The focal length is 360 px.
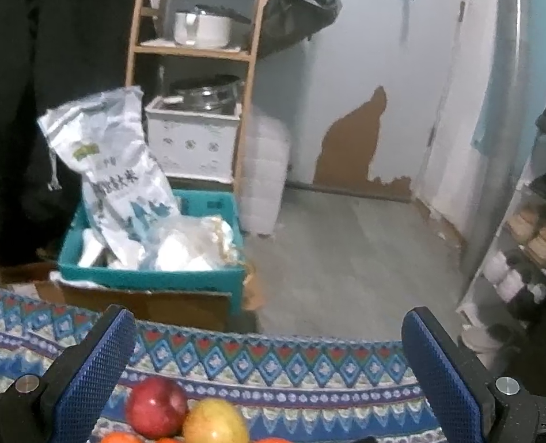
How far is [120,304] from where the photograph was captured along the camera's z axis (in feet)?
2.024

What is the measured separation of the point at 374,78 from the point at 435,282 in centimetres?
97.2

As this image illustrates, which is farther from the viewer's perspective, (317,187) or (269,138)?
(317,187)

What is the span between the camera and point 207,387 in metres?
0.411

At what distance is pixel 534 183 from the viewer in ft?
2.735

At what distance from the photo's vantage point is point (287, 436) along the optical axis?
14.80 inches

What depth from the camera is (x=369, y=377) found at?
0.449m

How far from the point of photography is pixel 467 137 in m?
1.511

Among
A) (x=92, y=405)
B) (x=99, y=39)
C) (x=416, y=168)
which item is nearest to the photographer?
(x=92, y=405)

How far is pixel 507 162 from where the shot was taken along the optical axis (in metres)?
1.181

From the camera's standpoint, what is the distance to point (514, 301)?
867mm

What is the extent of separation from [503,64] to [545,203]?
26.99 inches

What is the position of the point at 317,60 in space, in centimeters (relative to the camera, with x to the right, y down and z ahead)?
(20.2, -73.5, 149.6)

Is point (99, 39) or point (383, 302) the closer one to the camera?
point (99, 39)

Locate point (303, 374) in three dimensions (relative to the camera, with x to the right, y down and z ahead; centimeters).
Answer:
(4.0, 20.4, 44.1)

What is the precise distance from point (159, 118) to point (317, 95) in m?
1.010

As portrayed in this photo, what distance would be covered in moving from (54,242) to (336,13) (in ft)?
3.303
